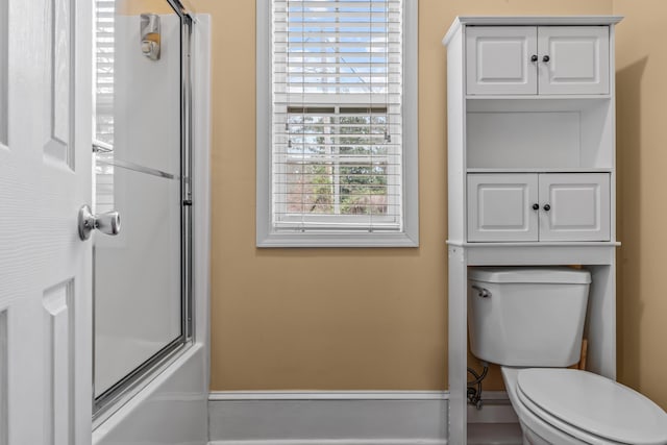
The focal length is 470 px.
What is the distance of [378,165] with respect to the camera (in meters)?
1.96

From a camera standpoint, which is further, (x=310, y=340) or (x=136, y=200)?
(x=310, y=340)

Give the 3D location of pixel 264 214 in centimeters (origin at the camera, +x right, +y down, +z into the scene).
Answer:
(-28, -3, 193)

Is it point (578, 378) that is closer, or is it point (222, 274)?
point (578, 378)

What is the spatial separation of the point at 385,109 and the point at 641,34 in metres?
0.97

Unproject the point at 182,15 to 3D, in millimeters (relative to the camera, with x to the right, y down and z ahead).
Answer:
(-576, -793, 1797)

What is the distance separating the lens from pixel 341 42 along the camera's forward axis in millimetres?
1948

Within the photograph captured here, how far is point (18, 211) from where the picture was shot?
629mm

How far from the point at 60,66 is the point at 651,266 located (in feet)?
6.08

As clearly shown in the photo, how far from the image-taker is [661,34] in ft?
5.30

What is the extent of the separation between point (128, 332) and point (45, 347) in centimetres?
66

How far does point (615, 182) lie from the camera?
1729mm

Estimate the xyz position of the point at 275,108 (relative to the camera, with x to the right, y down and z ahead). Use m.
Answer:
(-0.24, -0.47, 1.96)

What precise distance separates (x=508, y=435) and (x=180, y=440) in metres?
1.28

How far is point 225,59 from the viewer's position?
1935 mm

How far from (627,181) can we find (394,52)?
104 centimetres

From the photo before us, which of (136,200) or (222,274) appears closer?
(136,200)

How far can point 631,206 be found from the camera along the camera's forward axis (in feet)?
5.85

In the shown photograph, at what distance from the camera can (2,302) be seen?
59 cm

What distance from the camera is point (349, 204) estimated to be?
77.4 inches

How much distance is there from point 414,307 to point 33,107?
156 cm
